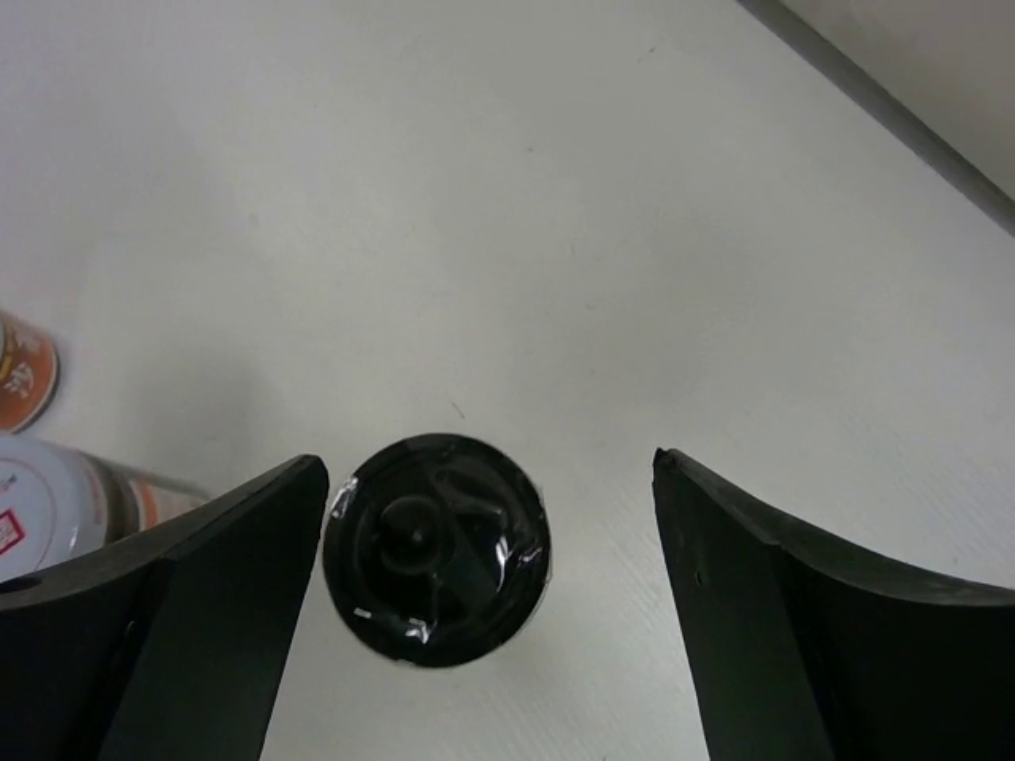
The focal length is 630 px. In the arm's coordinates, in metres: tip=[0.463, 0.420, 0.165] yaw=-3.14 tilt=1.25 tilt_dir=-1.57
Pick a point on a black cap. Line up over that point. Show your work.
Black cap: at (435, 550)
Spot straight below the gripper: (491, 483)
Offset right in the image ≈ -0.014 m
Offset up in the image ≈ -0.018 m
Image right, in the arm's axes = (cos(yaw), sin(yaw)) = (cos(-3.14), sin(-3.14)) = (-1.000, -0.002)
Image up, in the arm's axes = (-sin(yaw), cos(yaw)) = (0.002, -1.000)
Move = offset right × image right + offset up × image up = -0.014 × (-1.000, -0.002) + (-0.018) × (0.002, -1.000) = (0.014, 0.018) m
Target = tip + move = (0.463, 0.420) + (0.014, 0.018) = (0.477, 0.438) m
Distance to move = √(0.014² + 0.018²) = 0.023 m
Lined up already (within 0.02 m)? 0.023 ≥ 0.02, so no
